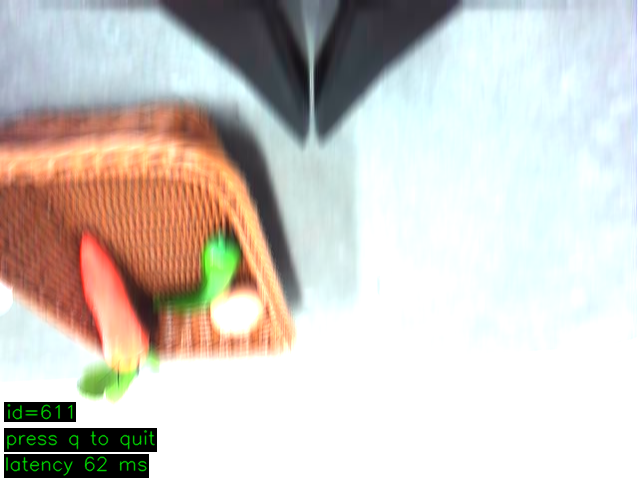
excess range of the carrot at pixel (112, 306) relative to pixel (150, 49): 15 cm
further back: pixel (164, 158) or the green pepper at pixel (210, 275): the green pepper at pixel (210, 275)
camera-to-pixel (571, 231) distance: 39 cm
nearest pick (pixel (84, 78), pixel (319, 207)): pixel (84, 78)
